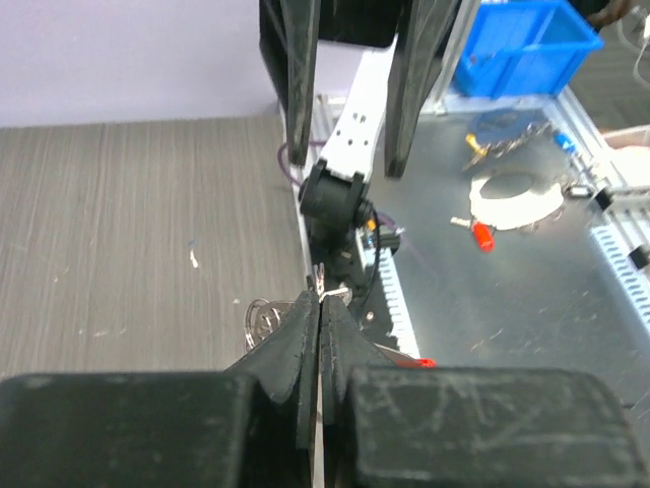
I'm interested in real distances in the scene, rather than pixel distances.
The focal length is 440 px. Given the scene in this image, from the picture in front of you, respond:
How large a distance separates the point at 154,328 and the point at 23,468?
565 mm

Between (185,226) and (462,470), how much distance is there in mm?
646

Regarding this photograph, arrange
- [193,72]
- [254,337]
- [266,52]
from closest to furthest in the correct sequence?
[266,52] → [254,337] → [193,72]

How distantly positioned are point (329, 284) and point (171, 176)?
0.307 m

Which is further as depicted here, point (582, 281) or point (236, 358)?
point (582, 281)

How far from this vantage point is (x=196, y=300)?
0.578 metres

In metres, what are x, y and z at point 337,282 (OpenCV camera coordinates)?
(0.017, 0.052, 0.600)

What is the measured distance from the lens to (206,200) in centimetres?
66.6

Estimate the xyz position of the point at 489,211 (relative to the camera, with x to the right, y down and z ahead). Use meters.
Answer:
(0.261, -0.051, 0.697)

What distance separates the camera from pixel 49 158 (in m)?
0.684

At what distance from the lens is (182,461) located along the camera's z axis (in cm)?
3.0

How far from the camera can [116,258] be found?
1.970 ft

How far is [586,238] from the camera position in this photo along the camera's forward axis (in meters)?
0.688

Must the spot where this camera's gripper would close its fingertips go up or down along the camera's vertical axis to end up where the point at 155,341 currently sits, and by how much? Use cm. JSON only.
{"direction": "down", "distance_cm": 10.2}

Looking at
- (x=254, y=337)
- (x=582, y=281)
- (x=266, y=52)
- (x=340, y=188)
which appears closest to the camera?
(x=266, y=52)

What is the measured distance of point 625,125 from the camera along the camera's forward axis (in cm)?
213.6

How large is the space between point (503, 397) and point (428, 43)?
139mm

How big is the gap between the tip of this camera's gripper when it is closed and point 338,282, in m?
0.452

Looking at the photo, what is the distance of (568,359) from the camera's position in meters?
0.576

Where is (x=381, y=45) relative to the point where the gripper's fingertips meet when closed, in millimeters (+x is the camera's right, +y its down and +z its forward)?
(28, -110, 52)

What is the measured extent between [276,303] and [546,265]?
40.5 centimetres

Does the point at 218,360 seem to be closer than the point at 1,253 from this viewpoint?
Yes

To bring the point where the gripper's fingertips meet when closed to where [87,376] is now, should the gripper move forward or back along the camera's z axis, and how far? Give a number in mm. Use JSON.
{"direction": "back", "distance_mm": 115}

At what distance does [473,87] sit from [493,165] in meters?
0.178

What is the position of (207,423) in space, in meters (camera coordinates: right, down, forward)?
(-0.009, 0.013, 0.032)

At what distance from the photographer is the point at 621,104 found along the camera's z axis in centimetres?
223.0
